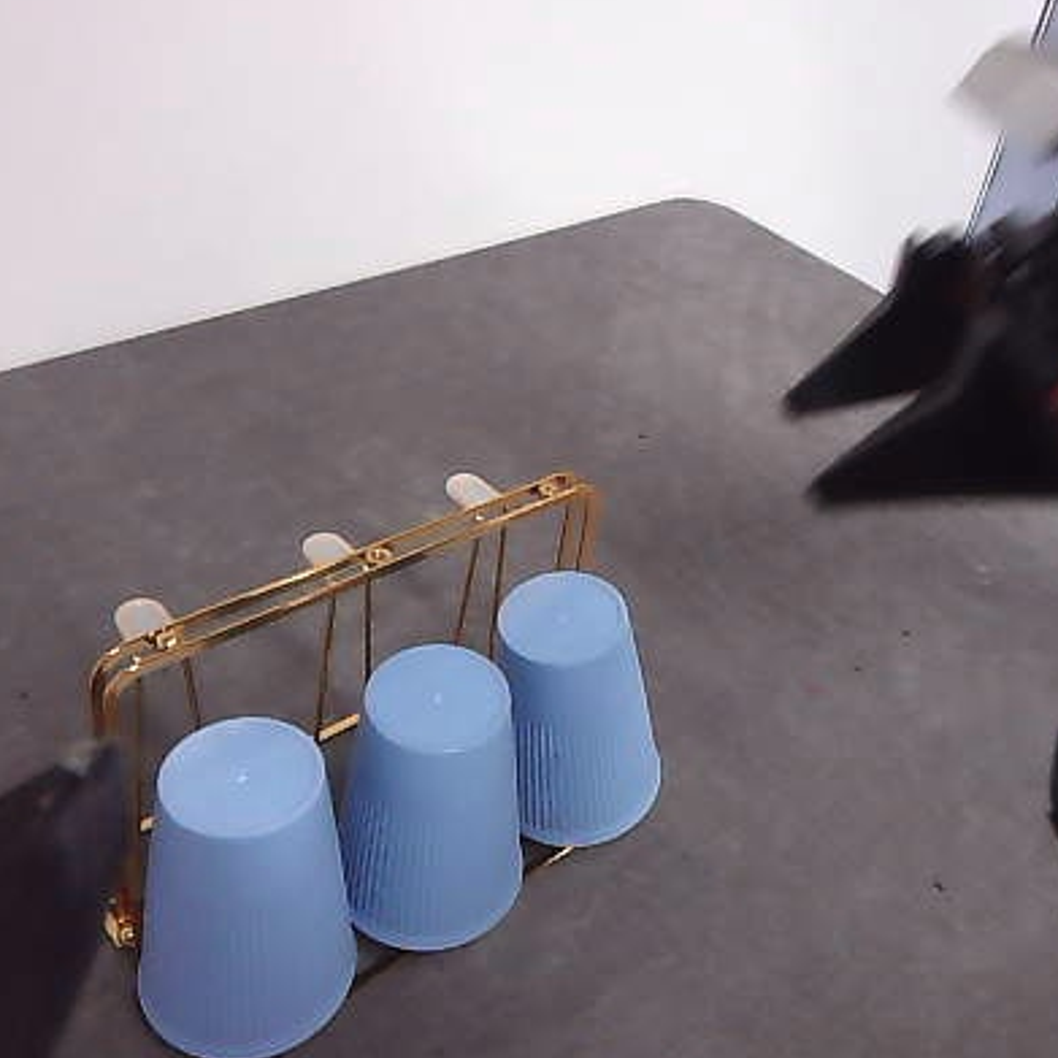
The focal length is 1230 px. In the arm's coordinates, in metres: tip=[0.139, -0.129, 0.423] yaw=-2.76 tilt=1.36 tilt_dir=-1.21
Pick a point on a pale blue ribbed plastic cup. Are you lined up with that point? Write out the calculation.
Pale blue ribbed plastic cup: at (244, 934)
Where the gripper would land if lowered vertically: below the image
Gap right in the image ≈ -0.093 m
Gap up in the image ≈ 0.190 m
Image right, in the arm's axes = (cos(yaw), sin(yaw)) = (cos(-2.76), sin(-2.76)) = (-0.928, -0.372)
Image up, in the arm's axes = (-sin(yaw), cos(yaw)) = (0.372, -0.928)
Move = gap right * image right + gap up * image up = -0.093 * (-0.928, -0.372) + 0.190 * (0.372, -0.928) = (0.157, -0.142) m
New position = tip + move = (0.139, -0.129) + (0.157, -0.142) = (0.296, -0.271) m
Distance to move = sqrt(0.157^2 + (-0.142)^2) = 0.212 m
Lined up (within 0.02 m)? 0.212 >= 0.02, so no
